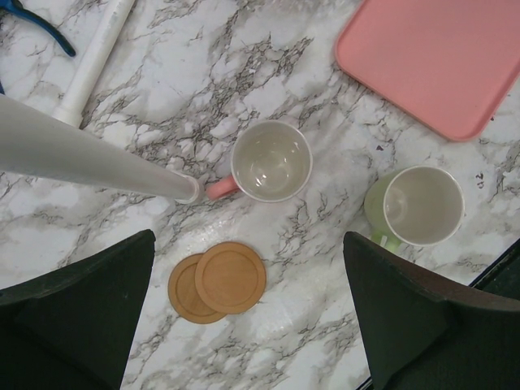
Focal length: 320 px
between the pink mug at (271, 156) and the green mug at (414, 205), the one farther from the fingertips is the green mug.
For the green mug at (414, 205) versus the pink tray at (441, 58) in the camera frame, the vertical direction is down.
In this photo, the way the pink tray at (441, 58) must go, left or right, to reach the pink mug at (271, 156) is left.
